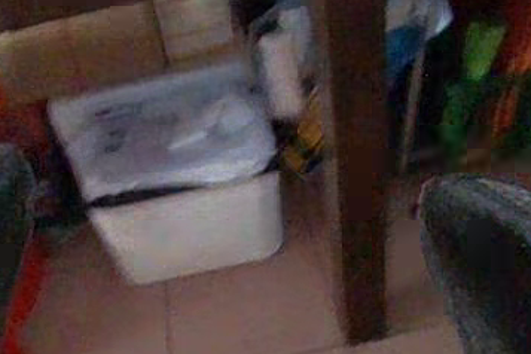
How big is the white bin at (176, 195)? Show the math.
True size ≈ 34.7 cm
Edges: (151, 81), (194, 272)
Size in pixels = √((194 - 151)² + (272 - 81)²) = 196 px
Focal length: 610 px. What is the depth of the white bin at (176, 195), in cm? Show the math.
Distance = focal length × true size / size in pixels = 610 × 34.7 / 196 = 108.0 cm
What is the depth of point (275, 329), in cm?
96.5
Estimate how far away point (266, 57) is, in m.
1.026
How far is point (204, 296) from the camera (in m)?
1.046
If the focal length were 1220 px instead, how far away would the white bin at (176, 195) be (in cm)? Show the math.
Distance = focal length × true size / size in pixels = 1220 × 34.7 / 196 = 216.0 cm
